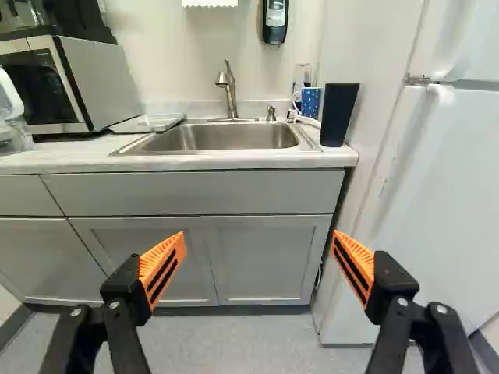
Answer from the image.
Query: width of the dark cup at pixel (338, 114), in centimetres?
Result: Probably around 7.8 centimetres.
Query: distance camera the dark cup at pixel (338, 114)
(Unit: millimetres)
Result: The dark cup at pixel (338, 114) sits about 514 millimetres away.
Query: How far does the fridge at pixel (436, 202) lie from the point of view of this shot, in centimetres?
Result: Its depth is about 43.0 centimetres.
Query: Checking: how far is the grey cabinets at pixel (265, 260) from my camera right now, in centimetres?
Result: The depth is 72.9 centimetres.
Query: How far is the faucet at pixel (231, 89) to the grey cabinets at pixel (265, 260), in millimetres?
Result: approx 759 millimetres
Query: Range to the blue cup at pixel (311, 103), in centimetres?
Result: About 82.1 centimetres from the camera.
